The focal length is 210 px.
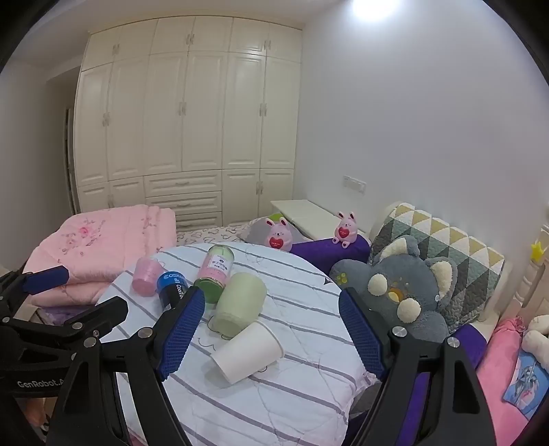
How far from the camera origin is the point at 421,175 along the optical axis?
2.918ft

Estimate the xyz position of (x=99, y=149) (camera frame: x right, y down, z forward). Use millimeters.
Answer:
(-1657, -831, 1422)

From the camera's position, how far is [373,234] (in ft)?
3.375

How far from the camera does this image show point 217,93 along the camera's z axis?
1.645 metres

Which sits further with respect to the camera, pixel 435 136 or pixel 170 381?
pixel 435 136

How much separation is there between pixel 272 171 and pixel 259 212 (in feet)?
1.571

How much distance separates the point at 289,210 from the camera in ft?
5.801

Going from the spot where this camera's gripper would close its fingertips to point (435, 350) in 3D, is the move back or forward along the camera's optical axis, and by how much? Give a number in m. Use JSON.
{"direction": "back", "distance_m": 0.072}

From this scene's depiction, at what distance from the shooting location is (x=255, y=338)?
0.265 meters

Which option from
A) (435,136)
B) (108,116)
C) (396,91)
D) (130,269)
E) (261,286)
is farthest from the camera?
(108,116)

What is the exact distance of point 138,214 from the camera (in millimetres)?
1285

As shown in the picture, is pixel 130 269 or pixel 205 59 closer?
pixel 130 269

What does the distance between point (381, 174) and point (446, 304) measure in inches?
35.36

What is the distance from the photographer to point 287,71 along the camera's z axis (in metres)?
1.743

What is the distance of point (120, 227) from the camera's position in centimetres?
106.2

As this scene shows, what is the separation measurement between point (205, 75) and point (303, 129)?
1139mm

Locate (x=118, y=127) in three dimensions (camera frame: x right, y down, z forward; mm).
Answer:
(-1437, -1020, 1418)

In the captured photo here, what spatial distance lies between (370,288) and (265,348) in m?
0.680

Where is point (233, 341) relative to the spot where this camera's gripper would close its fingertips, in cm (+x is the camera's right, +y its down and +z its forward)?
(-5.4, 11.1, 13.6)

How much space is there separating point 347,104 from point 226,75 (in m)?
1.182

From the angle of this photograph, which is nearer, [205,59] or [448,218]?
[448,218]

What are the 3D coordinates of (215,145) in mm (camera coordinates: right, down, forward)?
(-536, -870, 1867)

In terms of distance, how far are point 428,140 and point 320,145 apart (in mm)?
1062

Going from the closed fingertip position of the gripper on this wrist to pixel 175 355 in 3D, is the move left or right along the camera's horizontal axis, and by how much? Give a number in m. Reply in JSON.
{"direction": "left", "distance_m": 0.042}

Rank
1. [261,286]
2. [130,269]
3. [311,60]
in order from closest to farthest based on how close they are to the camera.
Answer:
[261,286]
[130,269]
[311,60]

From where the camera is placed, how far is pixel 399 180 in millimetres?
1043

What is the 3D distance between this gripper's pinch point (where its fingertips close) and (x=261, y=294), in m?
0.252
